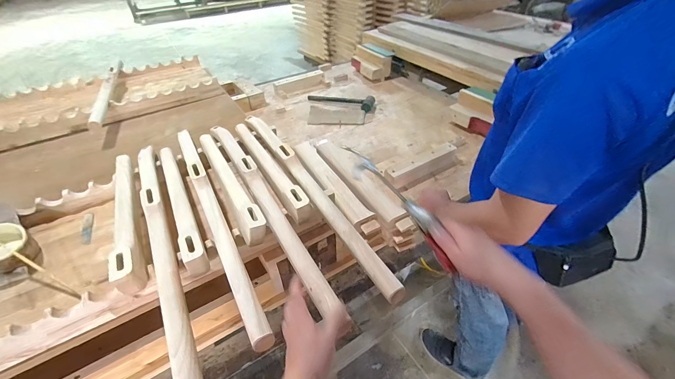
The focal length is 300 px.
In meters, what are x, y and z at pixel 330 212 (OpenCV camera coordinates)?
(-0.013, 0.044, 0.564)

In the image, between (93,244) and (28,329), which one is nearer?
(28,329)

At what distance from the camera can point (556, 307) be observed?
335 mm

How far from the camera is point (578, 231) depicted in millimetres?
598

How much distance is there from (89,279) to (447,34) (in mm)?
1789

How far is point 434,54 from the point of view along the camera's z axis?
142.0 cm

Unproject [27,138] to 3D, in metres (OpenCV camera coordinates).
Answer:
(-0.988, -0.162, 0.952)

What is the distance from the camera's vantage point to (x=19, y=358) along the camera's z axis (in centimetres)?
46.9

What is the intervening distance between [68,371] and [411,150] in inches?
42.70

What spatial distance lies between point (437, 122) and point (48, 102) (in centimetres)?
149.2

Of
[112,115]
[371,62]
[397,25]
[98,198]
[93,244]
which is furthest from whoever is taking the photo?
[397,25]

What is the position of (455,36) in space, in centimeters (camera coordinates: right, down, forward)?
(62.7, -81.5, 158.9)

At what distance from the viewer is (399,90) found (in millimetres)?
1492

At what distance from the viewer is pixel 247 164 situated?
662mm

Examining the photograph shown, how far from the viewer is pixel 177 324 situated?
42.3cm

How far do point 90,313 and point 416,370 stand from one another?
119.7cm

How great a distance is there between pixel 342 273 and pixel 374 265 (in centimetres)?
29.6

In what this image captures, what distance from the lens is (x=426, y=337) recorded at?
132.1 cm

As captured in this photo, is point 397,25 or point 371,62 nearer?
point 371,62

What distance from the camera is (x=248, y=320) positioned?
0.42 meters

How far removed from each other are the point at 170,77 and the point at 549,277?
1.51 m

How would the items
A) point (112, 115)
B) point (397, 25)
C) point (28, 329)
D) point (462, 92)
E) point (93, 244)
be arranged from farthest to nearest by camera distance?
point (397, 25)
point (462, 92)
point (112, 115)
point (93, 244)
point (28, 329)

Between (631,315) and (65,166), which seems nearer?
(65,166)
